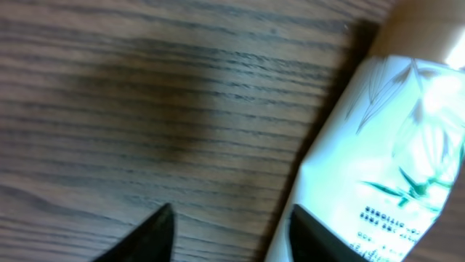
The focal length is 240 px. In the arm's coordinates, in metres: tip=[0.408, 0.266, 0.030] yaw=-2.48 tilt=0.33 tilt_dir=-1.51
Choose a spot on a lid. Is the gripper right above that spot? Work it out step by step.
Lid: at (422, 33)
Spot straight below the gripper: (218, 184)
Gap right in the picture: about 0.085 m
Gap up in the picture: about 0.075 m
Picture right, in the arm's axes = (cos(yaw), sin(yaw)) = (cos(-2.48), sin(-2.48)) = (-0.789, -0.614)
Picture up, in the arm's axes = (-sin(yaw), cos(yaw)) = (0.614, -0.789)
Move = gap right * picture right + gap up * picture up = 0.085 * (-0.789, -0.614) + 0.075 * (0.614, -0.789) = (-0.021, -0.111) m
Target = tip + move = (0.408, 0.266) + (-0.021, -0.111) = (0.387, 0.155) m
Distance to move = sqrt((-0.021)^2 + (-0.111)^2) = 0.113 m
Lined up (within 0.02 m)? 0.113 >= 0.02, so no
